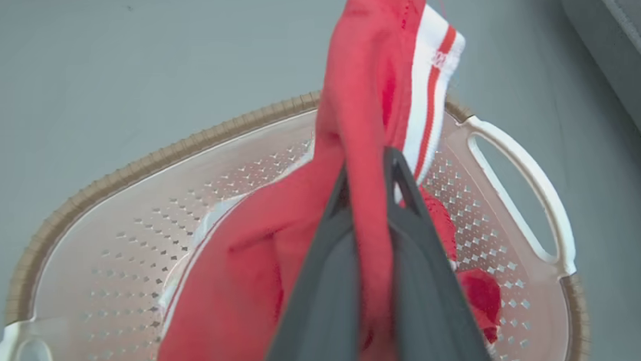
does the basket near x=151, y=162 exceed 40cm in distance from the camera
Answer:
no
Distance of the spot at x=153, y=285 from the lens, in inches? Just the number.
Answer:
12.8
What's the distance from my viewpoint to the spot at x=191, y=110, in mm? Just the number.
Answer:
425
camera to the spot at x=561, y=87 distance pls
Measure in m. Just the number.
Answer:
0.415
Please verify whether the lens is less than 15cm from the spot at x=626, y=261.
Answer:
no
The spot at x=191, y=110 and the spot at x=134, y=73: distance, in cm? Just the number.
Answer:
8.2
